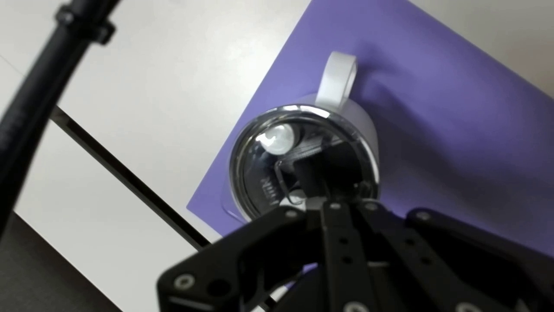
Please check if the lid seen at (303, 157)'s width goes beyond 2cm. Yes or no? yes
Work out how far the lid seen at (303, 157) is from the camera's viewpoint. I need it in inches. 7.1in
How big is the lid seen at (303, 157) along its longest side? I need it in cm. 8.0cm
